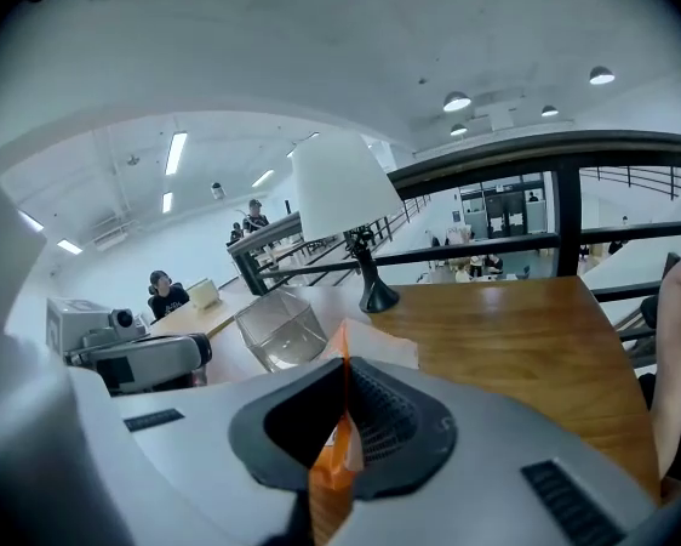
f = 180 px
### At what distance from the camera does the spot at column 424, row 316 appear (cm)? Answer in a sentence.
Looking through the camera, the spot at column 424, row 316 is about 32.5 cm away.

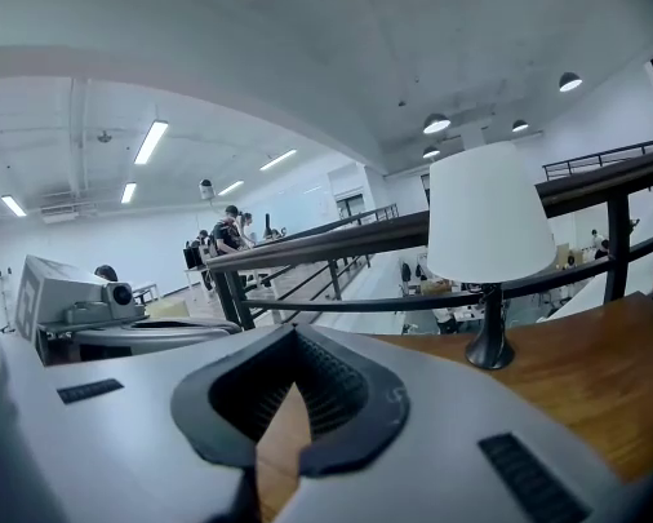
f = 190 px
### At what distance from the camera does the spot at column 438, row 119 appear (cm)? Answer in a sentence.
Looking through the camera, the spot at column 438, row 119 is about 258.4 cm away.

